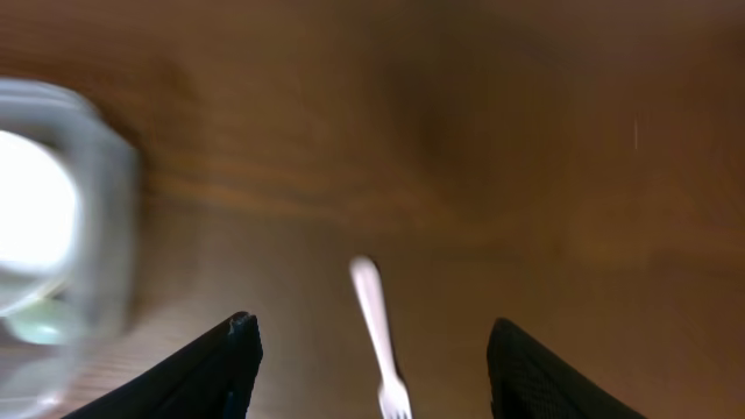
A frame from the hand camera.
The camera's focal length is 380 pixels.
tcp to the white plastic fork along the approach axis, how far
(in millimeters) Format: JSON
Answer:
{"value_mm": 205}
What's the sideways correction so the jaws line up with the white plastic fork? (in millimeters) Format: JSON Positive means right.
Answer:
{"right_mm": -4}
